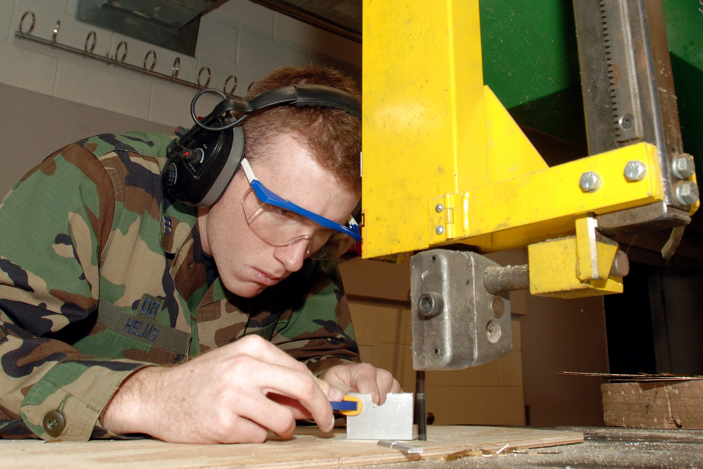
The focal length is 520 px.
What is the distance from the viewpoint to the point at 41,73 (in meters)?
2.37

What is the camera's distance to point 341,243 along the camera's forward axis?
152cm

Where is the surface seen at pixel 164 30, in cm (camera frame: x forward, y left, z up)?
(270, 97, 106)

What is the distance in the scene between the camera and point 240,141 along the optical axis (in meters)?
1.30

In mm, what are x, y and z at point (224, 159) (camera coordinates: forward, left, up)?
(1271, 311, 183)

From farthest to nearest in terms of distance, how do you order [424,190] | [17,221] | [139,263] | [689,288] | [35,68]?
[689,288]
[35,68]
[139,263]
[17,221]
[424,190]

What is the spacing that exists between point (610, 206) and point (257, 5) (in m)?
3.02

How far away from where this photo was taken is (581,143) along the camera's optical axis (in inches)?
46.1

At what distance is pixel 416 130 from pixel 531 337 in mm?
3363

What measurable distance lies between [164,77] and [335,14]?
1104 mm

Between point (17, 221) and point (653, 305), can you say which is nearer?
point (17, 221)

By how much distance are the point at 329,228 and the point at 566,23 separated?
0.69 m

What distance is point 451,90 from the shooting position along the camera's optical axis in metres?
0.79

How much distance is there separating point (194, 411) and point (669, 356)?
518 cm

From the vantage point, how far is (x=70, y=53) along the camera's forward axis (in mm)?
2459

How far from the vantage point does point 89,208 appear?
1.16 m

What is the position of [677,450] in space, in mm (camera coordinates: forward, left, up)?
(937, -587, -387)

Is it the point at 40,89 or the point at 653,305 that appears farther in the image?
the point at 653,305

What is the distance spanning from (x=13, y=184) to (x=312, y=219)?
1631 millimetres

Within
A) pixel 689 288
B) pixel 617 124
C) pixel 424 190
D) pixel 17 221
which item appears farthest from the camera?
pixel 689 288

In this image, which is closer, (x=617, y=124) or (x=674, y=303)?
(x=617, y=124)

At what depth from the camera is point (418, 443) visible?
0.88 m

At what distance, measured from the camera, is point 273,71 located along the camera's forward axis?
156 cm
